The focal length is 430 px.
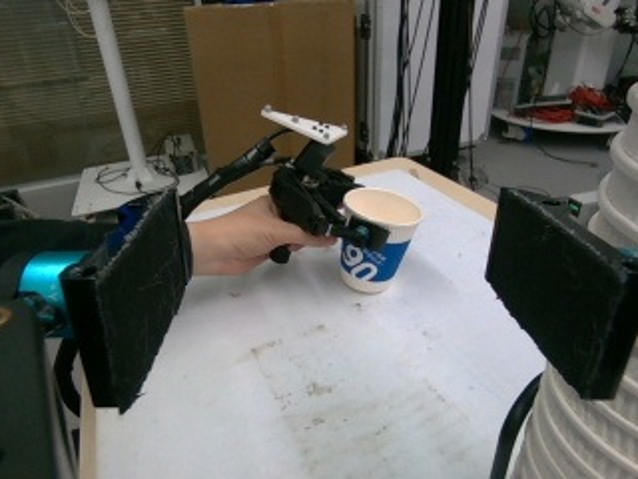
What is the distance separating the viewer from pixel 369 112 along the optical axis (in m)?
2.218

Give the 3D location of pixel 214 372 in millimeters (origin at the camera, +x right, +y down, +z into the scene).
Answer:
(-94, 119, 385)

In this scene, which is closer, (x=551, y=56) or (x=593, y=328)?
(x=593, y=328)

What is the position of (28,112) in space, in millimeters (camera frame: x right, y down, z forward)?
(-1459, -637, 2108)

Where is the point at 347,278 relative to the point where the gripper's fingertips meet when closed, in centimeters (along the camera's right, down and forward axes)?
(2.6, 3.6, 35.9)

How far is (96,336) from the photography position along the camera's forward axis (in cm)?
6.8

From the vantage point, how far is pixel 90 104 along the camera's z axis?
2229 millimetres

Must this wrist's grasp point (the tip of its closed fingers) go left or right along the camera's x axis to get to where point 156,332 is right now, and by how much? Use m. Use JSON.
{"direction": "left", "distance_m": 0.037}

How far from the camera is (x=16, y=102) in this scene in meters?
2.064

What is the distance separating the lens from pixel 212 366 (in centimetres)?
39.2

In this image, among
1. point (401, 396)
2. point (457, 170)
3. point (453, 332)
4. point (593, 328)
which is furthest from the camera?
point (457, 170)

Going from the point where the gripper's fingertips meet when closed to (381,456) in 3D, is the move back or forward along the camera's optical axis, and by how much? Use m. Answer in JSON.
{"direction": "forward", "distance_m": 0.198}

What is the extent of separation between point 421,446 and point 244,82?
71.83 inches

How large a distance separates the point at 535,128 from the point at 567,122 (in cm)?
19.3

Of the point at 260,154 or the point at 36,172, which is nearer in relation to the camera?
the point at 260,154

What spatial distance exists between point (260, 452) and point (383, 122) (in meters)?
2.078

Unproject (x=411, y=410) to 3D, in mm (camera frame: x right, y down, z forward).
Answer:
(73, 134, 343)

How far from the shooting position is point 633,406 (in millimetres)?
131

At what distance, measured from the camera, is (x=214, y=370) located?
38.8 cm

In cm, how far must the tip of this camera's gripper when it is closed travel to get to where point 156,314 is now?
4.7

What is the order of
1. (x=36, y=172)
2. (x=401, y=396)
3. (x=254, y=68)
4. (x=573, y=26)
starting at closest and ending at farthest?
(x=401, y=396) < (x=254, y=68) < (x=36, y=172) < (x=573, y=26)

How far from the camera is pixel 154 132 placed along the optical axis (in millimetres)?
2377

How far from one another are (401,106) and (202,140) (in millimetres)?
1365

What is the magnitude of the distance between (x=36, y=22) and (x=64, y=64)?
0.203m

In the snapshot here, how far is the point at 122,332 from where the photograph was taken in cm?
7.3

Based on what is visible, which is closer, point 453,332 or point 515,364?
point 515,364

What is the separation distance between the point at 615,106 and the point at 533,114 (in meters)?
0.472
